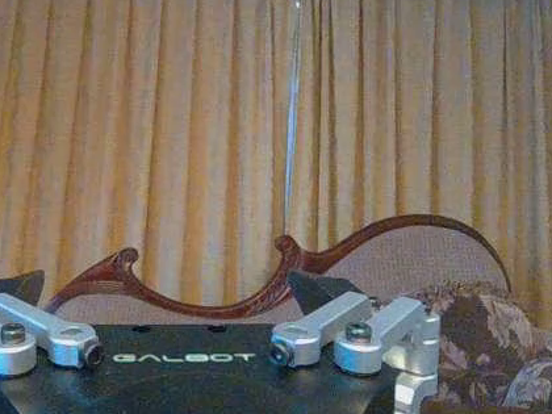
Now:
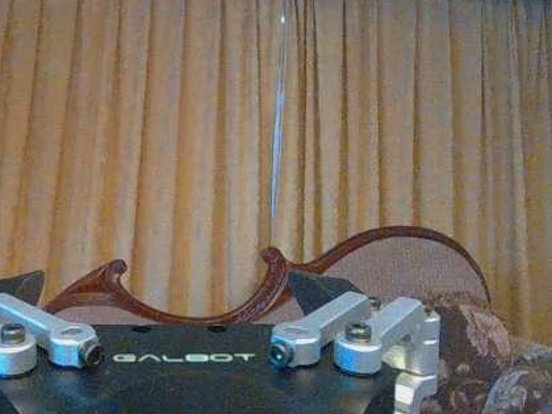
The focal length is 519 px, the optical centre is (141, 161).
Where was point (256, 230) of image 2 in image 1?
[270, 218]
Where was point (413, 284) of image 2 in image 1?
[431, 274]
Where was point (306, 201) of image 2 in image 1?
[321, 190]
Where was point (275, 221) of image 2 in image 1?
[289, 209]
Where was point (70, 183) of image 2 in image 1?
[81, 171]
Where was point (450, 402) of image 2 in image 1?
[469, 395]
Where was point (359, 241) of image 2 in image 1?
[375, 230]
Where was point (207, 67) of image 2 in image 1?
[219, 53]
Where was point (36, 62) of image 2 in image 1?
[46, 49]
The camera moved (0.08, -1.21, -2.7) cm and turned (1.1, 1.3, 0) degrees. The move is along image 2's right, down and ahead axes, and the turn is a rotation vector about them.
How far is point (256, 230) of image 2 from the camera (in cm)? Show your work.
In image 1: (270, 218)
Lens distortion: small
Corrected for the turn = (270, 218) rotated by (-1.1, -1.3, 0) degrees = (258, 228)
Disparity in x = 258 - 256 = 2 px, too small to triangulate
Depth ≈ 235.2 cm
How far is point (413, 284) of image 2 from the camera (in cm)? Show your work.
In image 1: (431, 274)
Lens distortion: small
Corrected for the turn = (431, 274) rotated by (-1.1, -1.3, 0) degrees = (417, 283)
Disparity in x = 417 - 413 = 4 px, too small to triangulate
Depth ≈ 177.3 cm
